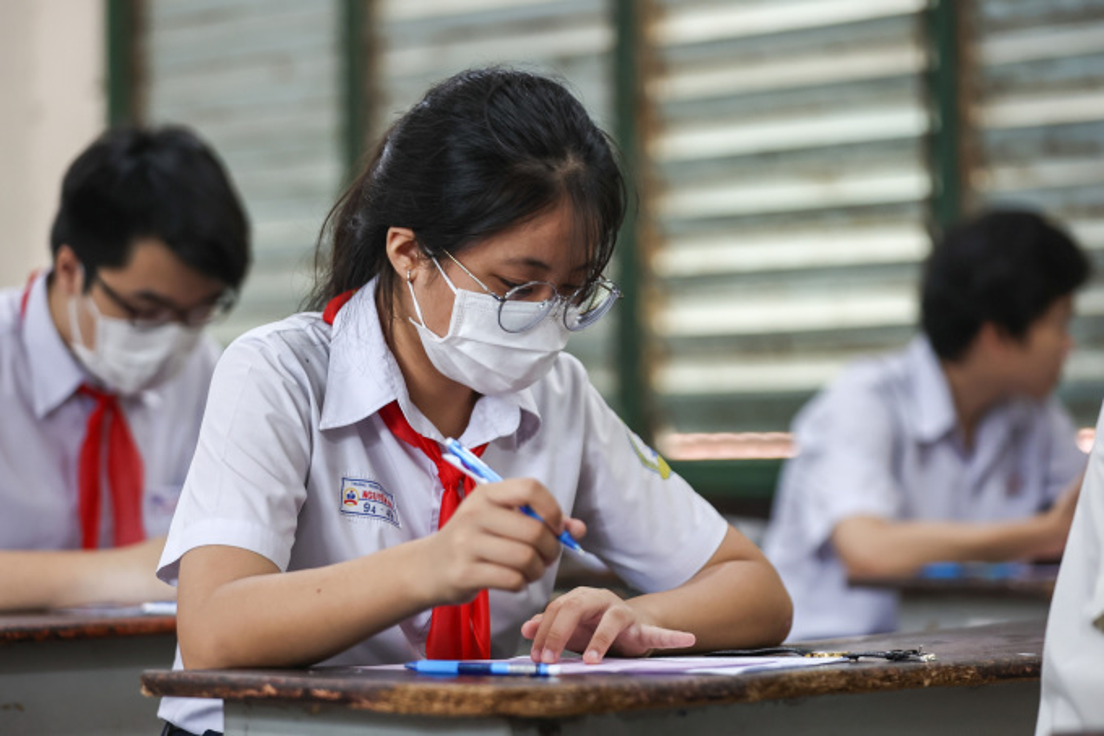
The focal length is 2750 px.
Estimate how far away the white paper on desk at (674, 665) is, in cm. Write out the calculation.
Endpoints: (506, 661), (845, 661)
True size ≈ 32.0 cm
Size in the image = 845 - 506 = 339 px
Depth = focal length * true size / size in the image = 2750 * 32.0 / 339 = 259.6 cm
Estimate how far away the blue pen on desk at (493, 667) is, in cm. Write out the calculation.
Endpoints: (405, 667), (560, 669)
True size ≈ 13.6 cm
Size in the image = sqrt((560 - 405)^2 + (669 - 667)^2) = 155 px
Depth = focal length * true size / size in the image = 2750 * 13.6 / 155 = 241.3 cm
